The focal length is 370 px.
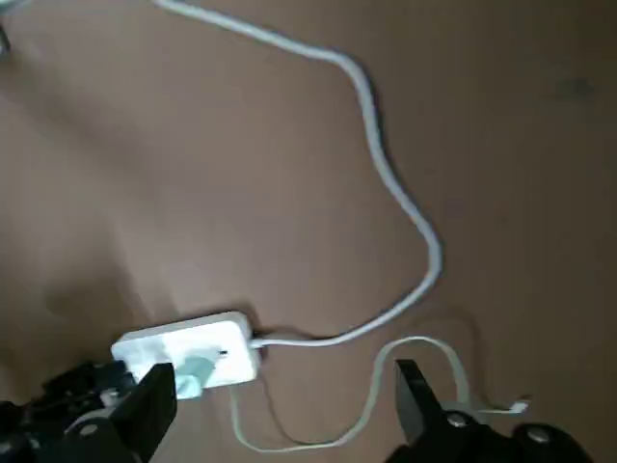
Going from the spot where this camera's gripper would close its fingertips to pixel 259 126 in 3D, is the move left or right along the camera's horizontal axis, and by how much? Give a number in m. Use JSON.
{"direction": "left", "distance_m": 0.048}

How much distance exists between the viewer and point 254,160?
429 mm

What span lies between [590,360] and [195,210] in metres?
0.514

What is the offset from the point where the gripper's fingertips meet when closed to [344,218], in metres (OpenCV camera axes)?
(0.049, -0.072, 0.280)

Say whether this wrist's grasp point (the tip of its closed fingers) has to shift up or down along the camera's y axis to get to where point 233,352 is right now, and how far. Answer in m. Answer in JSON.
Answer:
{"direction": "down", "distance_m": 0.094}

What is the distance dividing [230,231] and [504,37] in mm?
360

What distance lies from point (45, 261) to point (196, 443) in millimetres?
331

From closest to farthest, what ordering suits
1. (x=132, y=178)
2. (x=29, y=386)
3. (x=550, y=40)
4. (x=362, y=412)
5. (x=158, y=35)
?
(x=550, y=40), (x=158, y=35), (x=132, y=178), (x=362, y=412), (x=29, y=386)

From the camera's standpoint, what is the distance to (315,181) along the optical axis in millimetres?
429

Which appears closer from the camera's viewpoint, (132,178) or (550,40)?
(550,40)

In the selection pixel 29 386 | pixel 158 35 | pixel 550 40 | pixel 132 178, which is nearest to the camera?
pixel 550 40

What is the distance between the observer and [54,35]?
0.416m

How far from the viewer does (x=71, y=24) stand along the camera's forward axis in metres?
0.411

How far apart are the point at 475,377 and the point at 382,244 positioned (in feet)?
0.703

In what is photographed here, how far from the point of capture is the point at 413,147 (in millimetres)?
408

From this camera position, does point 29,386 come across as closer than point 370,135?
No

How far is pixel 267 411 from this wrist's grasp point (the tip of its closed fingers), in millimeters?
412

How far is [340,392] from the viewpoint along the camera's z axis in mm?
497

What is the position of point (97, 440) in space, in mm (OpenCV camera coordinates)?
(-52, 51, 91)

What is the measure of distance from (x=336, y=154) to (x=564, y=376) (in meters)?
0.393

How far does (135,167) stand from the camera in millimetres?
446

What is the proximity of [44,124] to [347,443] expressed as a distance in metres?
0.567

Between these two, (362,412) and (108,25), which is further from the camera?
(362,412)

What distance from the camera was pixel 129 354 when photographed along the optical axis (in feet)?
1.586

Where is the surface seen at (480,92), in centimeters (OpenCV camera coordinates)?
(17.8, -14.7, 38.7)

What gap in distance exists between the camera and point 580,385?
460 mm

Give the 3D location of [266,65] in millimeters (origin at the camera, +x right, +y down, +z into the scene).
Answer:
(-47, -181, 401)
